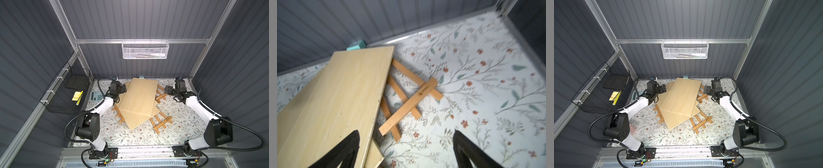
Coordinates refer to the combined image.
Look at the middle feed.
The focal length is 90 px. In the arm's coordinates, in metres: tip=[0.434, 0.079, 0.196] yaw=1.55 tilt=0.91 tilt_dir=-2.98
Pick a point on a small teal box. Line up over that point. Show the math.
Small teal box: pixel (356, 45)
Spot straight below the gripper: (422, 131)
Gap right in the image ≈ -0.253 m
Gap up in the image ≈ 0.299 m
Image right, in the arm's axes = (cos(yaw), sin(yaw)) = (cos(1.55), sin(1.55)) = (0.021, 1.000)
Image up, in the arm's axes = (-sin(yaw), cos(yaw)) = (-1.000, 0.021)
Move = gap right * image right + gap up * image up = -0.253 * (0.021, 1.000) + 0.299 * (-1.000, 0.021) = (-0.304, -0.247) m
Goal = tip + move = (0.434, 0.079) + (-0.304, -0.247) = (0.130, -0.168) m
Distance to move = sqrt((-0.304)^2 + (-0.247)^2) = 0.392 m
Lined up already (within 0.02 m)? 0.392 >= 0.02, so no
